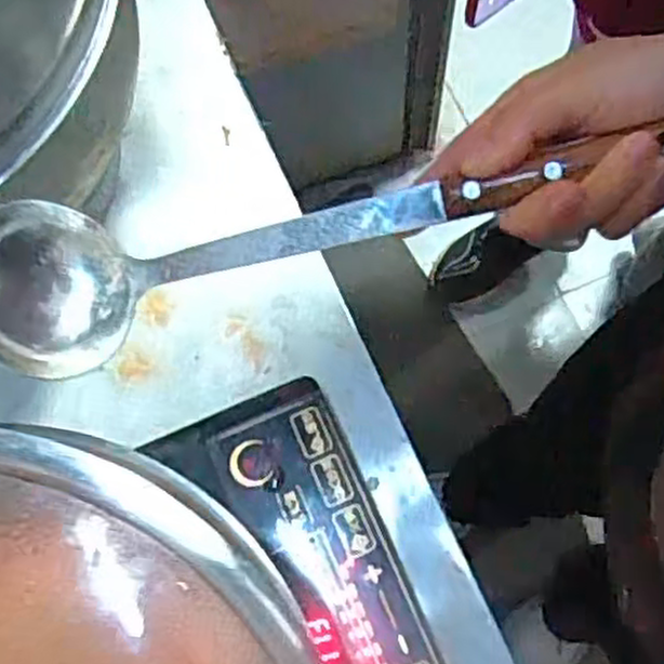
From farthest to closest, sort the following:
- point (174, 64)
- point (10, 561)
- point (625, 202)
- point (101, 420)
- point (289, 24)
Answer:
point (289, 24) > point (174, 64) > point (101, 420) > point (10, 561) > point (625, 202)

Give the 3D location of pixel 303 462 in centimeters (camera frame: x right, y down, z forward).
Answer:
(-1.6, 7.6, 48.2)

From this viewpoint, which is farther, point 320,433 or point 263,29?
point 263,29

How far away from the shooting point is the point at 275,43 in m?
0.970

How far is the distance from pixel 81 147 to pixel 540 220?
0.252 metres

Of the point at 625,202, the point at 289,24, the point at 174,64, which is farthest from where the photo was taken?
the point at 289,24

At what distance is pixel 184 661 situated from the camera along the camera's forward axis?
459 millimetres

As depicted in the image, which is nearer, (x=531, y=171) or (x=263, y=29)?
(x=531, y=171)

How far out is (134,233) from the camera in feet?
1.881

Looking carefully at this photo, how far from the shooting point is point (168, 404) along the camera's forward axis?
0.557 metres

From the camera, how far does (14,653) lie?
442mm

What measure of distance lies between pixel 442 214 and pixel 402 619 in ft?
0.824

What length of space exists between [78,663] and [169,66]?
1.327ft

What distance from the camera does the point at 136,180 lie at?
0.589 metres

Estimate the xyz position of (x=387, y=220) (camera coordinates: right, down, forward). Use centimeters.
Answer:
(2.2, -4.4, 32.1)

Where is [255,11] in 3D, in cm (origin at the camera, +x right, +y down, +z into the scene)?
(-8.5, -35.8, 91.9)

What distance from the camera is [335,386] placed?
55.7 centimetres

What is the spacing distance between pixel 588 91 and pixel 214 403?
34.4 cm

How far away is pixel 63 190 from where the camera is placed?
0.437 m

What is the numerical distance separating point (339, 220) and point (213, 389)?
26.1 cm

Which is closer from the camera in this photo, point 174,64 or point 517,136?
point 517,136

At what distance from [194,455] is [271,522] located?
2.38 inches

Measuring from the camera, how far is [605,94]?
293 mm
